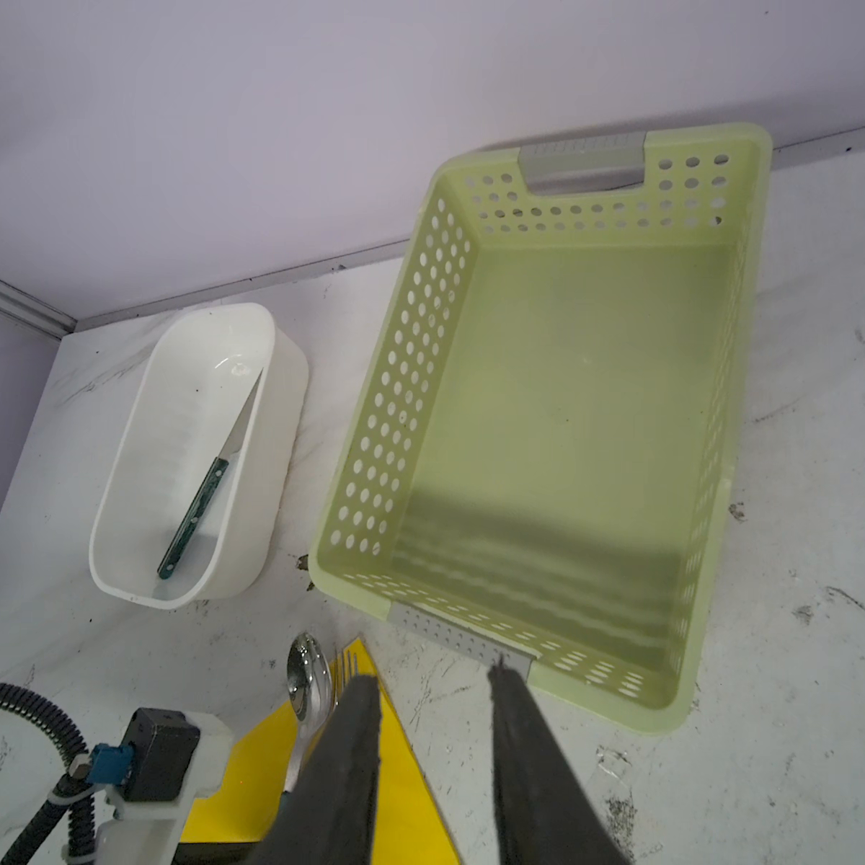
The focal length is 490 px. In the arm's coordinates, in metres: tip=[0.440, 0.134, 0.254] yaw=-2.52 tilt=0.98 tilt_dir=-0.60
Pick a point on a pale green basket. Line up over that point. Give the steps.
Pale green basket: pixel (530, 499)
Going straight down, the gripper lands at: (574, 673)
Error right in the image ~ -0.031 m
Error up in the image ~ 0.098 m
Image right, in the arm's axes = (cos(yaw), sin(yaw)) = (cos(-2.52), sin(-2.52)) = (-0.813, -0.582)
Image up, in the arm's axes = (-sin(yaw), cos(yaw)) = (0.582, -0.813)
Move = error right * image right + error up * image up = -0.031 * (-0.813, -0.582) + 0.098 * (0.582, -0.813) = (0.082, -0.062) m
Target = tip + move = (0.440, 0.134) + (0.082, -0.062) = (0.522, 0.072) m
Length of the move = sqrt(0.082**2 + (-0.062)**2) = 0.103 m
Lined up before moving (within 0.02 m)? 0.103 >= 0.02, so no
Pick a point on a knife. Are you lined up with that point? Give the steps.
Knife: pixel (193, 512)
Going straight down, the gripper lands at: (574, 673)
Error right in the image ~ -0.341 m
Error up in the image ~ 0.122 m
Image right, in the arm's axes = (cos(yaw), sin(yaw)) = (cos(-2.52), sin(-2.52)) = (-0.813, -0.582)
Image up, in the arm's axes = (-sin(yaw), cos(yaw)) = (0.582, -0.813)
Move = error right * image right + error up * image up = -0.341 * (-0.813, -0.582) + 0.122 * (0.582, -0.813) = (0.348, 0.099) m
Target = tip + move = (0.440, 0.134) + (0.348, 0.099) = (0.788, 0.233) m
Length of the move = sqrt(0.348**2 + 0.099**2) = 0.362 m
Lined up (within 0.02 m)? 0.362 >= 0.02, so no
